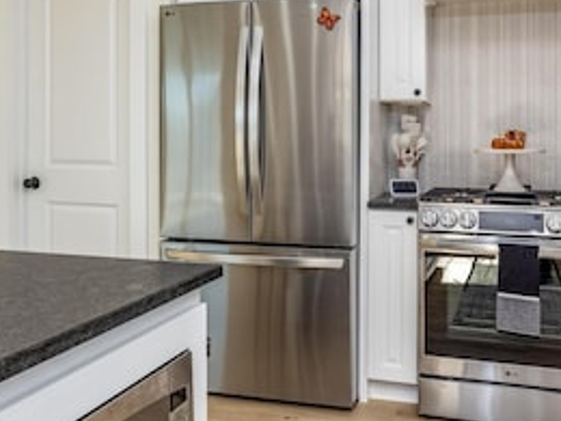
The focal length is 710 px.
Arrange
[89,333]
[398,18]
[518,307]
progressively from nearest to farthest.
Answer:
[89,333], [518,307], [398,18]

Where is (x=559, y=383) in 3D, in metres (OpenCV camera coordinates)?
(1.17, 0.72, 2.86)

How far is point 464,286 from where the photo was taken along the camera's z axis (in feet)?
9.81

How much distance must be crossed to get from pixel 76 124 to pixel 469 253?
7.04 feet

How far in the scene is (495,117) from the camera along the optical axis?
3633mm

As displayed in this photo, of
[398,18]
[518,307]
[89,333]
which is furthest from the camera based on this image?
[398,18]

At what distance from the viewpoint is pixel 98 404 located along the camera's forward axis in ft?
3.81

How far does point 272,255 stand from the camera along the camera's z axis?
3319mm

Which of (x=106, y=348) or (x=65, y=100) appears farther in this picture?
(x=65, y=100)

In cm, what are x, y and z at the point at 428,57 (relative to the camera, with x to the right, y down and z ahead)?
(77, -78, 367)

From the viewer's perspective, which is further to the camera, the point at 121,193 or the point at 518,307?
the point at 121,193

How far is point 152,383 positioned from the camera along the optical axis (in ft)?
4.28

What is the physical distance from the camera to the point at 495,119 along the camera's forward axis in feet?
11.9

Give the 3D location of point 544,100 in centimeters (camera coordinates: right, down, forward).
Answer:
(134, -55, 355)

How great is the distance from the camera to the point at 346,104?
318cm

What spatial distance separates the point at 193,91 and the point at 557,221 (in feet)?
5.79

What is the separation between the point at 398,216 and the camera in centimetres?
326

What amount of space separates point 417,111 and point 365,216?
0.78 meters

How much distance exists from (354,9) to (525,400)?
1854mm

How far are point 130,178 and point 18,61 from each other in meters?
0.90

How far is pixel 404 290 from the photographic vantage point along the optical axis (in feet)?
10.7

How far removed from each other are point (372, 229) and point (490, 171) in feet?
2.70
